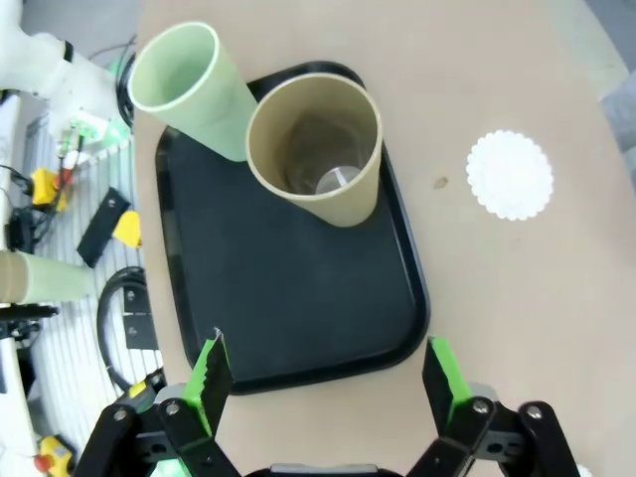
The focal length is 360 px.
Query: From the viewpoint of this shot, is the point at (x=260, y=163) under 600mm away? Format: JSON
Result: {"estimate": true}
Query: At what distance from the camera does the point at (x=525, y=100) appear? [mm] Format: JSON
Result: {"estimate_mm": 341}
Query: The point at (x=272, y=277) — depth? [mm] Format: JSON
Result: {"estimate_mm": 368}
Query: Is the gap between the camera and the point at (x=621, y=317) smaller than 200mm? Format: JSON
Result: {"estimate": false}
